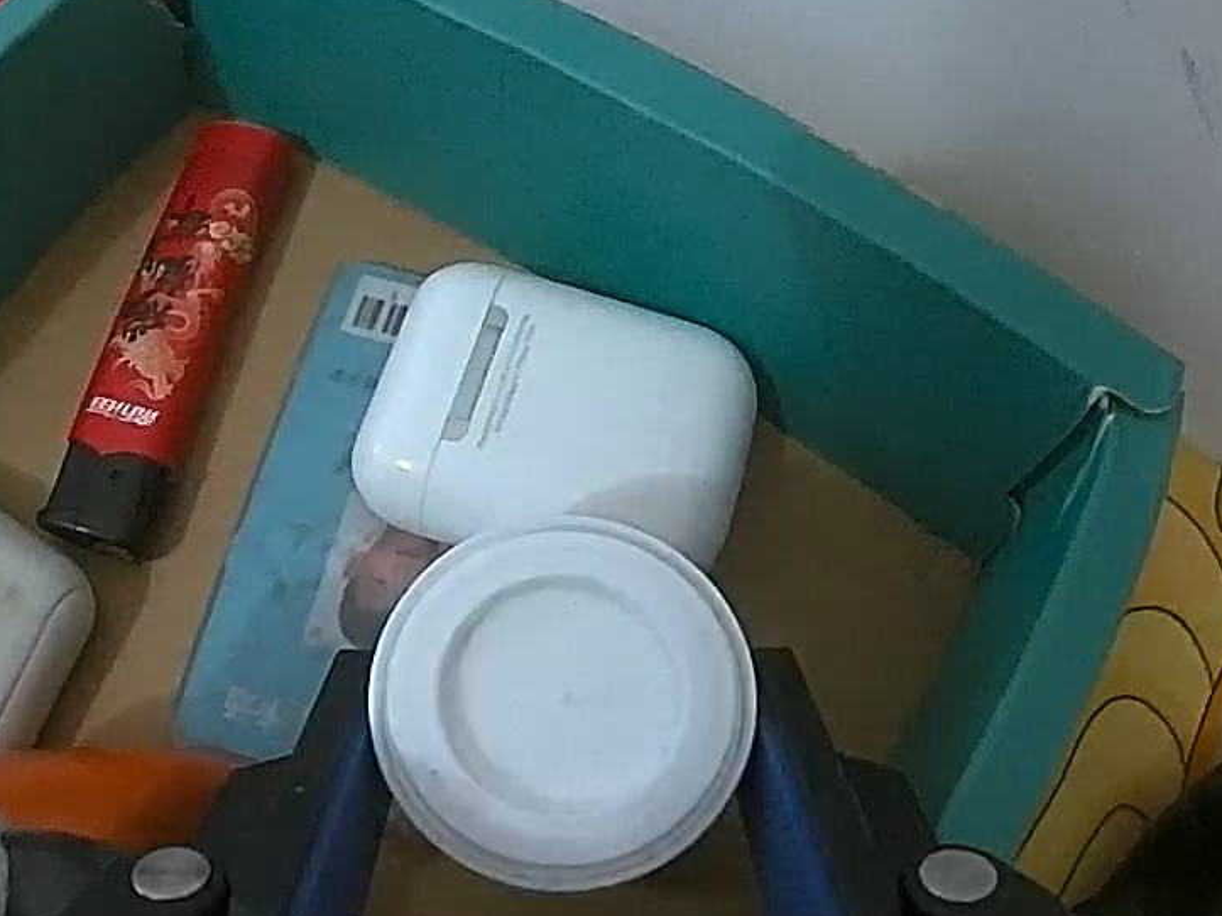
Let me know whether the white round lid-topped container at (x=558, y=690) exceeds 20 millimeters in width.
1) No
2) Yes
2

